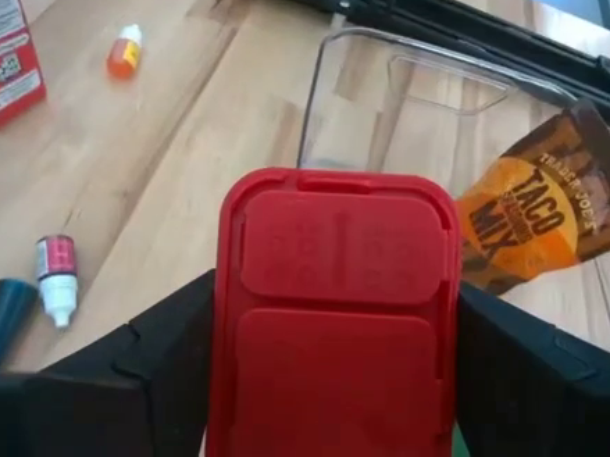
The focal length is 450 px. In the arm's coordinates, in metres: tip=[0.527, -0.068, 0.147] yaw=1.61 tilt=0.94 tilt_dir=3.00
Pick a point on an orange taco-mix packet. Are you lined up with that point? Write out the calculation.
Orange taco-mix packet: pixel (556, 207)
Going straight down, the gripper lands at: (336, 286)
Error right in the picture ≈ 0.150 m
Error up in the picture ≈ 0.086 m
Picture right, in the arm's axes = (cos(yaw), sin(yaw)) = (cos(1.61), sin(1.61)) = (-0.039, 0.999)
Picture up, in the arm's axes = (-sin(yaw), cos(yaw)) = (-0.999, -0.039)
Move = error right × picture right + error up × picture up = 0.150 × (-0.039, 0.999) + 0.086 × (-0.999, -0.039) = (-0.092, 0.146) m
Target = tip + move = (0.527, -0.068) + (-0.092, 0.146) = (0.435, 0.078) m
Distance to move = √((-0.092)² + 0.146²) = 0.173 m
Lined up (within 0.02 m)? 0.173 ≥ 0.02, so no
